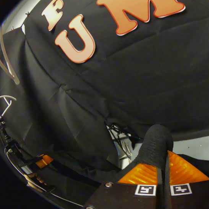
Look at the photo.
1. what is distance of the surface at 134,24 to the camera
494 mm.
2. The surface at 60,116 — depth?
1095 mm.
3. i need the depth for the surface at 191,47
440 mm.
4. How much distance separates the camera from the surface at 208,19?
285 mm.
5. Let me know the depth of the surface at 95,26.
597 mm.
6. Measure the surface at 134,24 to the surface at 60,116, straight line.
990 mm.
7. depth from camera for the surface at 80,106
1145 mm.
